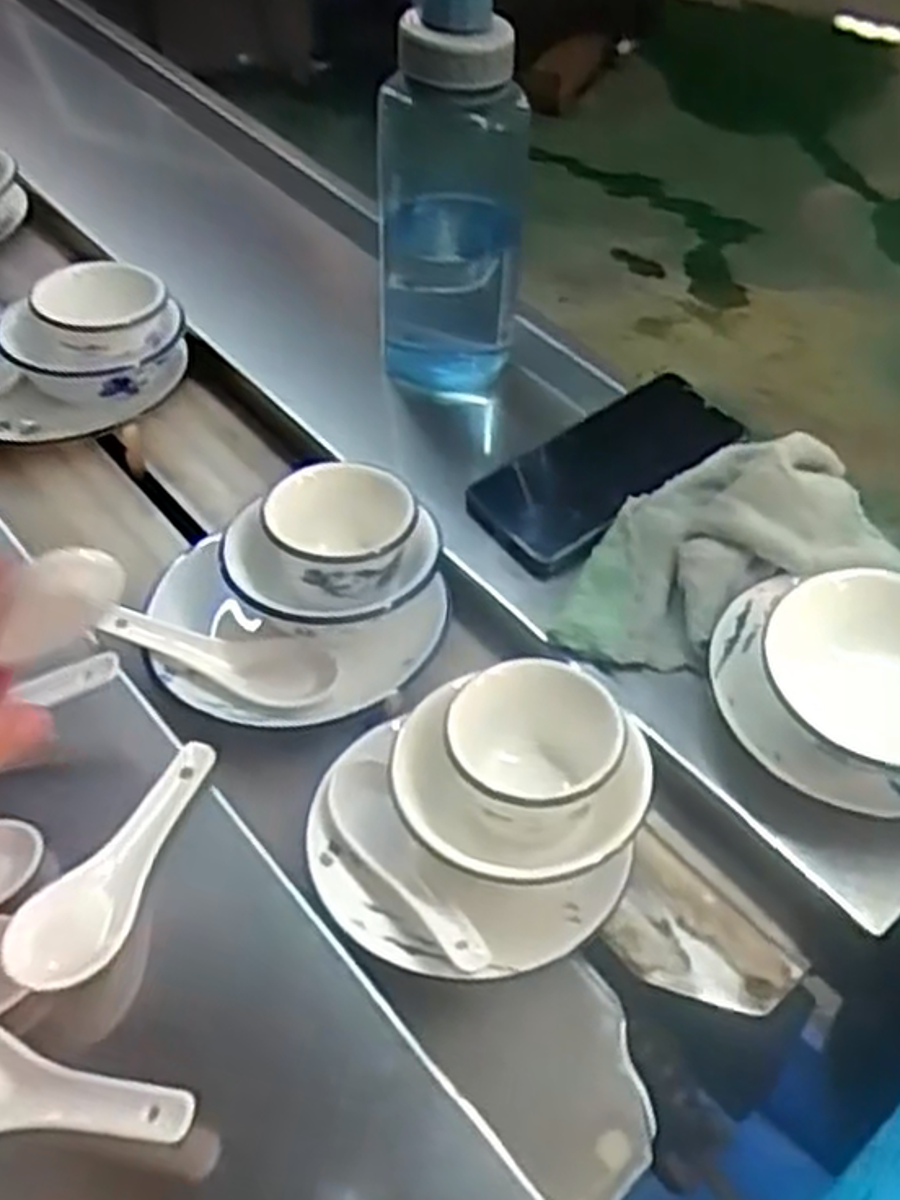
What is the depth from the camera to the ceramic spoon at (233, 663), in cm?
57.3
